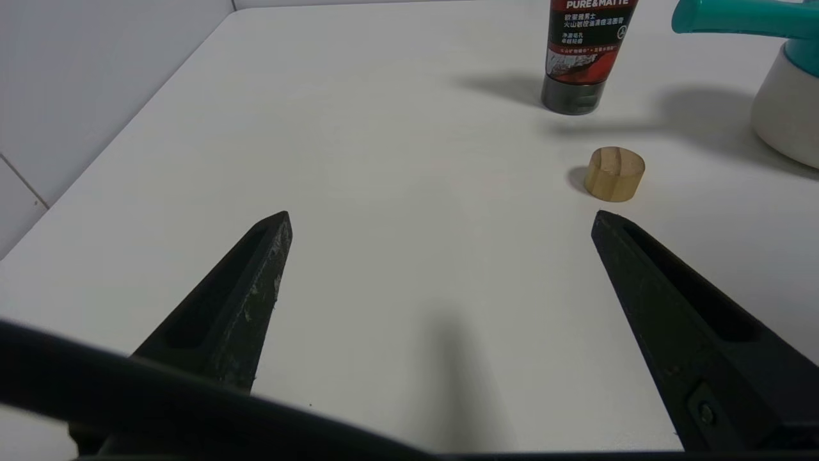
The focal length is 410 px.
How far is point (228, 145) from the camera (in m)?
0.321
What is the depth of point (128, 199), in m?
0.280
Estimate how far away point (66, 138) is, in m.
0.294
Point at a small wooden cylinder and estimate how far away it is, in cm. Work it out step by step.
Pixel: (615, 171)
Endpoints: (605, 200), (623, 148)
Span in pixels = sqrt((623 - 605)^2 + (200 - 148)^2) = 55 px
True span: about 3.5 cm
Distance from the camera = focal length * true span / span in pixels = 410 * 3.5 / 55 = 26.1 cm
